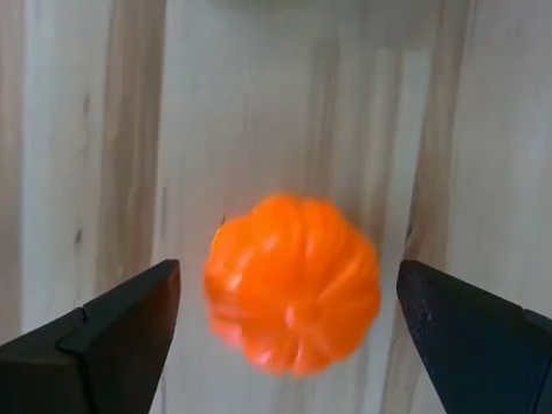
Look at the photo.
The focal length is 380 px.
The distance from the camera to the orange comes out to four inches.
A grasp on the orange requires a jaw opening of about two inches.
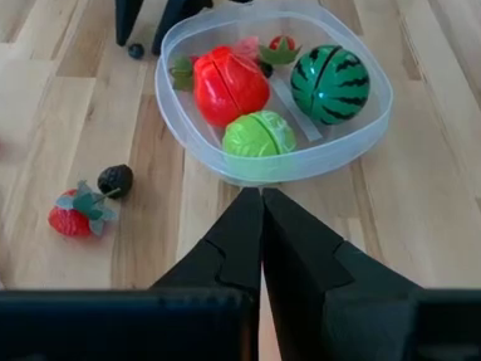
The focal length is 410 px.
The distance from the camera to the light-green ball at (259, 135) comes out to eleven inches.
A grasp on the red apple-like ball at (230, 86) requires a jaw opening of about two inches.
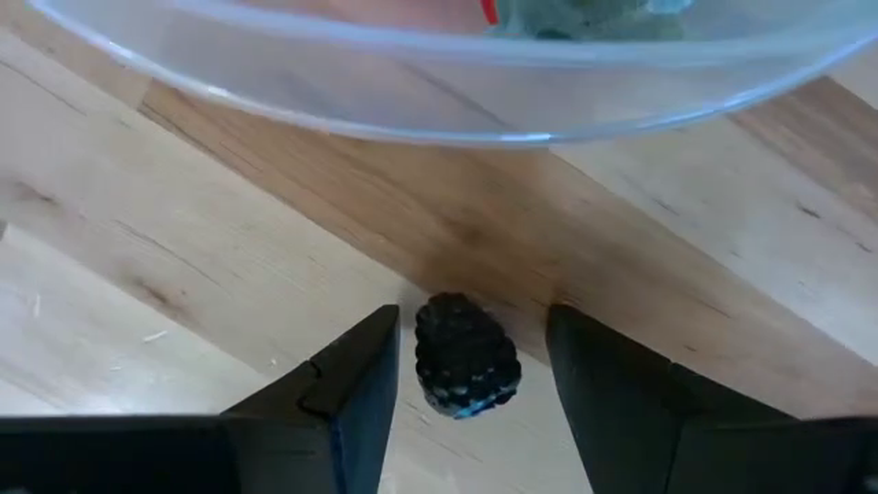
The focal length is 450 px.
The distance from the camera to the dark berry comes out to four inches.
